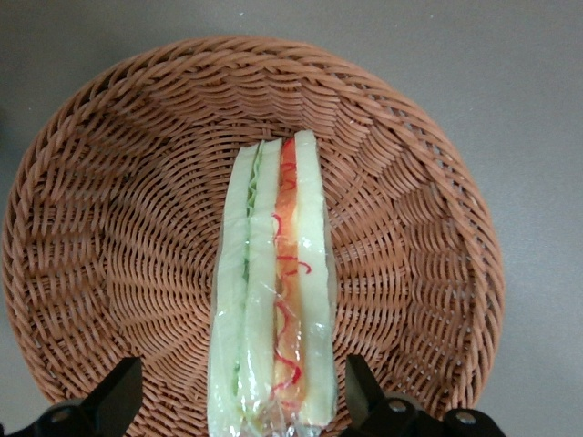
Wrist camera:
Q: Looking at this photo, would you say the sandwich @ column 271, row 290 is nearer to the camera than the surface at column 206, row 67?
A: yes
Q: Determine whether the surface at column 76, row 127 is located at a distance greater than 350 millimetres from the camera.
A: no
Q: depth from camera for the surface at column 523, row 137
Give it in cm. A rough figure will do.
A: 22 centimetres
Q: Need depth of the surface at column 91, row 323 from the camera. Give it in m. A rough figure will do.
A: 0.25 metres
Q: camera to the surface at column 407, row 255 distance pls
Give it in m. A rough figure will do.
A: 0.22 metres
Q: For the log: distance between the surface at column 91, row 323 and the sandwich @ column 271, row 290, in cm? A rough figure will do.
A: 18 centimetres
